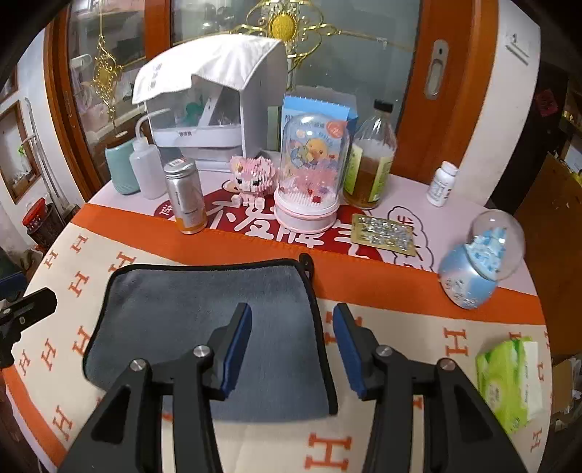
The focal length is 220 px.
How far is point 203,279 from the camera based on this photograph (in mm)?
267

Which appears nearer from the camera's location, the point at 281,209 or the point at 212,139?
the point at 281,209

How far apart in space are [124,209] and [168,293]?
26.9 centimetres

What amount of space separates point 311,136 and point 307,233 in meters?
0.146

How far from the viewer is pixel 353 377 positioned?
7.1cm

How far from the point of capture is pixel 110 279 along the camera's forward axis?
0.233 metres

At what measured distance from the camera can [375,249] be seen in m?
0.332

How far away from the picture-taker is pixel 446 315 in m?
0.258

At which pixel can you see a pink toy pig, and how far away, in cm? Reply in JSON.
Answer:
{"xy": [252, 176], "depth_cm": 33.8}

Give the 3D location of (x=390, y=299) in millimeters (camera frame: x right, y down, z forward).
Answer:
(132, 66, 276)

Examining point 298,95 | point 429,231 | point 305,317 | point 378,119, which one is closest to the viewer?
point 305,317

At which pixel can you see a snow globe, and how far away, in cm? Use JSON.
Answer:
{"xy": [479, 258], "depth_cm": 22.5}

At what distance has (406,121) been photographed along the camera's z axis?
0.410 meters

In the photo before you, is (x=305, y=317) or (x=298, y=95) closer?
(x=305, y=317)

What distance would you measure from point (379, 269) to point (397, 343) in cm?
11.3

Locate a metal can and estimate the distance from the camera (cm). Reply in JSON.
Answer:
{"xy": [183, 196], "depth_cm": 28.0}

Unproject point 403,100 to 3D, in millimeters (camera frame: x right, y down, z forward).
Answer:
(259, -348, 381)

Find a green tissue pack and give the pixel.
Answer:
[509,378]

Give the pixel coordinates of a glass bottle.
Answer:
(370, 160)

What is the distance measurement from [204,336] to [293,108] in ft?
1.205

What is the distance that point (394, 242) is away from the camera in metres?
0.337

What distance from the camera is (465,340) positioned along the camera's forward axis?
0.231 m

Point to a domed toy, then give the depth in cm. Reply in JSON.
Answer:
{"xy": [309, 174], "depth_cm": 30.8}
